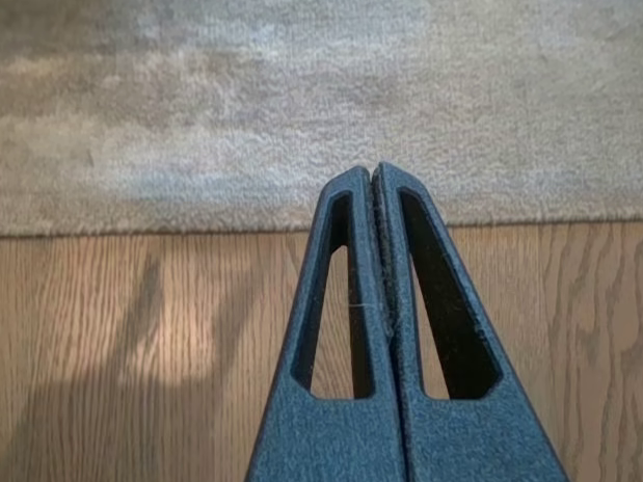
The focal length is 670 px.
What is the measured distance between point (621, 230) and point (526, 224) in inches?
3.70

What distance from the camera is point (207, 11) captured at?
707 mm

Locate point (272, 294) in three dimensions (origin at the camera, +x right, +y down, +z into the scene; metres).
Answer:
(-0.049, 0.053, 0.661)

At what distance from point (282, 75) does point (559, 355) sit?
1.285 feet

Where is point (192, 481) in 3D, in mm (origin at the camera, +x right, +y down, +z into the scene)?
(-122, 226, 634)

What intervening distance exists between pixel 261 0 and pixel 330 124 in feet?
0.518

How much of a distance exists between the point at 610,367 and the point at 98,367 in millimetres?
491

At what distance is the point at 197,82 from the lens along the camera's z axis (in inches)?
27.35

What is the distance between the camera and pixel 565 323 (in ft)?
2.128

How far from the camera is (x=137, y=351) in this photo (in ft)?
2.152

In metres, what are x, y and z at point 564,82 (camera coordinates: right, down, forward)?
(0.250, -0.162, 0.687)

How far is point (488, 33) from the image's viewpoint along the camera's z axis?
0.698m

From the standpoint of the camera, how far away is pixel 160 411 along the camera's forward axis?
25.43 inches

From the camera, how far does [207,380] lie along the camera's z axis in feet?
2.132

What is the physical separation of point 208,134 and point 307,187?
0.120 metres

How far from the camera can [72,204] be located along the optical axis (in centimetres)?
67.1

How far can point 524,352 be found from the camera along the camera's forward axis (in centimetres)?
64.4

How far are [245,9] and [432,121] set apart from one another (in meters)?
0.232
